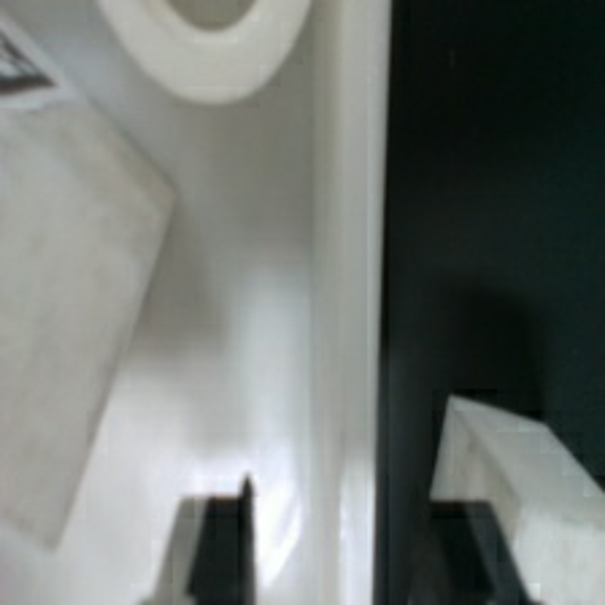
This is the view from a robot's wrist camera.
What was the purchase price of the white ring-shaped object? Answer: The photo cannot show that
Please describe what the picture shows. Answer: A close, blurry view shows a glossy white surface with a white ring and a flat pale piece on the left, a dark area with a pale angular block on the right, and dark gripper fingertips along the bottom edge.
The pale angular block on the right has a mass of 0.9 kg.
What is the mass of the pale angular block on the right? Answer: 0.9 kg
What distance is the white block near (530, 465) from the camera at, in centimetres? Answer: 9.9
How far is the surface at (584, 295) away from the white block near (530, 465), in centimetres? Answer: 3.5
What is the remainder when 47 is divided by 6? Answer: The remainder is 5.
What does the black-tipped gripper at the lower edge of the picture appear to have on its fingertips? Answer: Dark, possibly rubber-like material
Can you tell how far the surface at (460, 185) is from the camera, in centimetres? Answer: 10.3
